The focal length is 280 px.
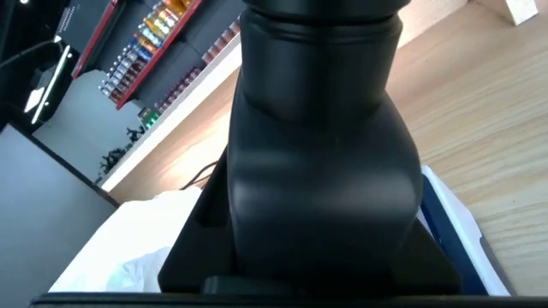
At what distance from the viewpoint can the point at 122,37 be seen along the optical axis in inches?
84.20

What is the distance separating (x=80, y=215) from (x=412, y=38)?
695 millimetres

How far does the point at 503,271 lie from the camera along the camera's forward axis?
17.1 centimetres

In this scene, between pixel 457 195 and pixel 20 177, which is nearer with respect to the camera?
pixel 457 195

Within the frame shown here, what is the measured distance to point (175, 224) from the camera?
12.20 inches

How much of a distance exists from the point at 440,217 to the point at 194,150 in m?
0.54

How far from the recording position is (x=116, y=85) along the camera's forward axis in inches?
92.45

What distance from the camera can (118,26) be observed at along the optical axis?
2.10 meters

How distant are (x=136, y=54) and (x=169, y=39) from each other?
12.97 inches

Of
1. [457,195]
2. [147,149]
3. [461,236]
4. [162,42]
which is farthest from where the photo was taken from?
[162,42]

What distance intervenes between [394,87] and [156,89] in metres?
2.40

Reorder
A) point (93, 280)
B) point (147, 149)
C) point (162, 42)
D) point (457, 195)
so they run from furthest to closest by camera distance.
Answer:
point (162, 42) > point (147, 149) > point (93, 280) > point (457, 195)

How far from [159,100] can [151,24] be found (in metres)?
0.67

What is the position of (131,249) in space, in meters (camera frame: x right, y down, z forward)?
(-0.162, 0.108, 0.318)

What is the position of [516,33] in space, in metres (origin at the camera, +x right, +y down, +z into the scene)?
(0.235, -0.117, 0.271)

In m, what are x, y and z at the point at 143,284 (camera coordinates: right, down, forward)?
(-0.155, 0.155, 0.333)

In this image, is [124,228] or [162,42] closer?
[124,228]

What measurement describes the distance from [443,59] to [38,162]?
2.310 ft

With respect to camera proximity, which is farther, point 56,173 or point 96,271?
point 56,173

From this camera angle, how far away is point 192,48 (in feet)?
7.06

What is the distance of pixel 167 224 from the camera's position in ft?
1.01

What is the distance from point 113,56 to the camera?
2.25m

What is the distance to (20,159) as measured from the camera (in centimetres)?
53.9
